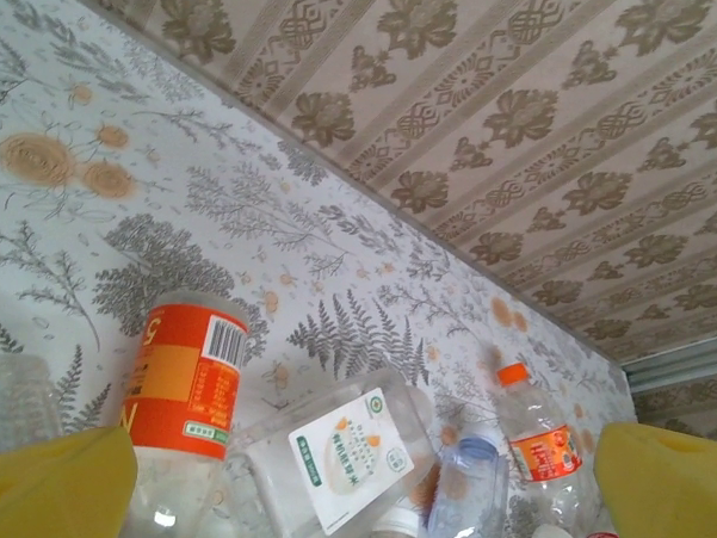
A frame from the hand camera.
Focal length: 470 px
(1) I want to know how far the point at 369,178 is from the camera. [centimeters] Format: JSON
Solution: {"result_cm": 53.5}
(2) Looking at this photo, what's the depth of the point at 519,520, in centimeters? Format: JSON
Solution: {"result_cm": 44.4}
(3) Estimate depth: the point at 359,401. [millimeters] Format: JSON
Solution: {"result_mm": 311}
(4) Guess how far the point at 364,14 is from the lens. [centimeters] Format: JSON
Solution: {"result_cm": 39.4}
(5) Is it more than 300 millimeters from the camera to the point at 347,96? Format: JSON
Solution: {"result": true}
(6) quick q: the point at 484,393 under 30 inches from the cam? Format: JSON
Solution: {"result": true}
